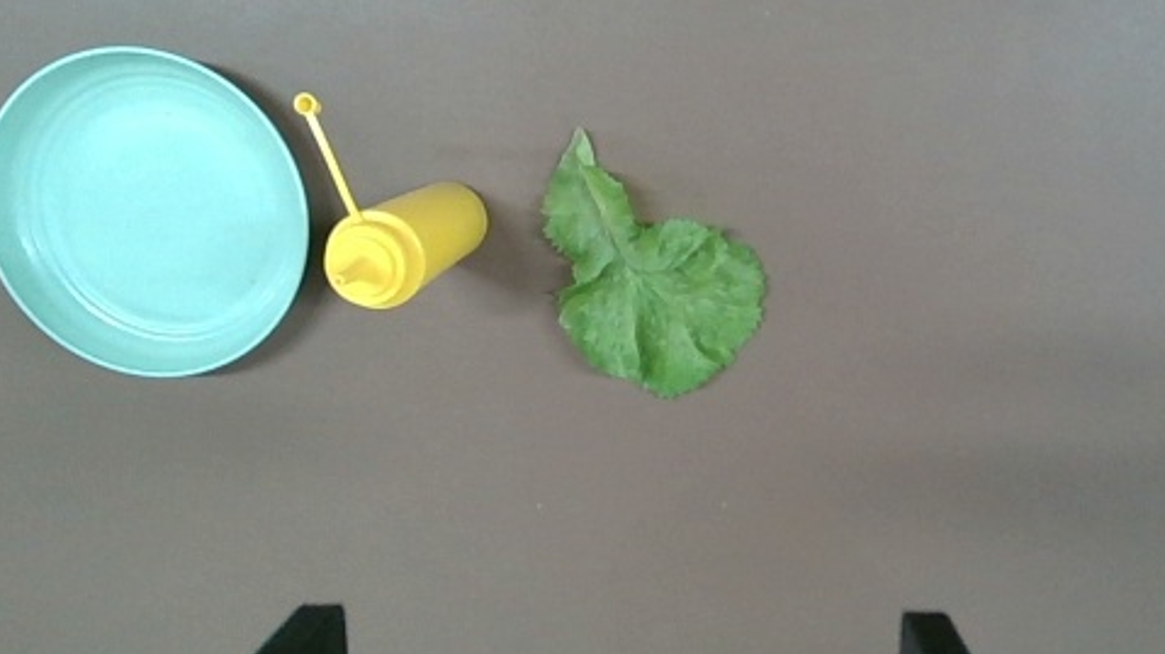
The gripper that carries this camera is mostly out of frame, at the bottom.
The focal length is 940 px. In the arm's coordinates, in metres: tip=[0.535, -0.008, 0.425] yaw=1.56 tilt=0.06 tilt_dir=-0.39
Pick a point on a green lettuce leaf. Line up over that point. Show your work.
Green lettuce leaf: at (665, 300)
Where the gripper would land: (686, 271)
Error right in the picture ≈ -0.014 m
Error up in the picture ≈ -0.018 m
Picture right, in the arm's axes = (cos(yaw), sin(yaw)) = (cos(1.56), sin(1.56)) = (0.011, 1.000)
Picture up, in the arm's axes = (-sin(yaw), cos(yaw)) = (-1.000, 0.011)
Move = error right × picture right + error up × picture up = -0.014 × (0.011, 1.000) + (-0.018) × (-1.000, 0.011) = (0.018, -0.014) m
New position = tip + move = (0.535, -0.008) + (0.018, -0.014) = (0.553, -0.022) m
Distance to move = √(0.018² + (-0.014)²) = 0.023 m
Already lined up (within 0.02 m)? 0.023 ≥ 0.02, so no
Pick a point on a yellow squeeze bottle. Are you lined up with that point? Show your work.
Yellow squeeze bottle: at (387, 249)
Where the gripper would land: (686, 271)
Error right in the picture ≈ -0.133 m
Error up in the picture ≈ 0.034 m
Picture right, in the arm's axes = (cos(yaw), sin(yaw)) = (cos(1.56), sin(1.56)) = (0.011, 1.000)
Picture up, in the arm's axes = (-sin(yaw), cos(yaw)) = (-1.000, 0.011)
Move = error right × picture right + error up × picture up = -0.133 × (0.011, 1.000) + 0.034 × (-1.000, 0.011) = (-0.035, -0.133) m
New position = tip + move = (0.535, -0.008) + (-0.035, -0.133) = (0.500, -0.141) m
Distance to move = √((-0.035)² + (-0.133)²) = 0.138 m
Lined up (within 0.02 m)? 0.138 ≥ 0.02, so no
